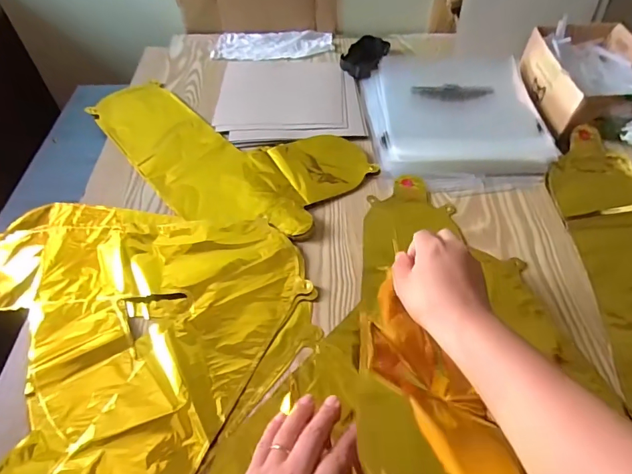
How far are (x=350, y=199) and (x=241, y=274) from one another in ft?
0.564

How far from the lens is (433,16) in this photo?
0.794m

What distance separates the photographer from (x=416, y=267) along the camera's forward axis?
39.4cm

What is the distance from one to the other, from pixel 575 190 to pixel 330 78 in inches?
15.56

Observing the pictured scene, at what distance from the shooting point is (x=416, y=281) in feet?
1.268

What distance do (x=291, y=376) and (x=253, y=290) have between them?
10.1 cm

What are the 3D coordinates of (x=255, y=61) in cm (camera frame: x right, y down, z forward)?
(-11.1, -31.3, 74.1)

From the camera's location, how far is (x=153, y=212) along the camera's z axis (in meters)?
0.526

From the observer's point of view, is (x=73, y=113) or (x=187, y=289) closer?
(x=187, y=289)

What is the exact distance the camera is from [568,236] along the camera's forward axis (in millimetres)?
498

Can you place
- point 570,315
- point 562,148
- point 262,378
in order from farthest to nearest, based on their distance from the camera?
1. point 562,148
2. point 570,315
3. point 262,378

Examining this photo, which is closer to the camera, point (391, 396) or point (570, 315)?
point (391, 396)

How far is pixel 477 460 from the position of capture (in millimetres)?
318

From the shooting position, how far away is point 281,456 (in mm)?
319

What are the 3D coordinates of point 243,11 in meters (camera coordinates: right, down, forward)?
(-0.139, -0.425, 0.776)

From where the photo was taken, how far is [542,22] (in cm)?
70.6

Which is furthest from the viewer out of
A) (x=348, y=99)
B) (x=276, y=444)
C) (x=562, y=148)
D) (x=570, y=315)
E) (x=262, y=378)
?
(x=348, y=99)

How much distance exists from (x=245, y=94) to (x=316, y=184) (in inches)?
9.77

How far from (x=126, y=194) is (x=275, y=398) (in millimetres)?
336

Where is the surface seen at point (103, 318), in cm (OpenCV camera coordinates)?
(-22.1, 8.5, 41.7)

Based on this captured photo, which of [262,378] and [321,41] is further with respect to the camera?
[321,41]

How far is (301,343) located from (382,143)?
310 mm

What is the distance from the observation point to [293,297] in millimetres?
440
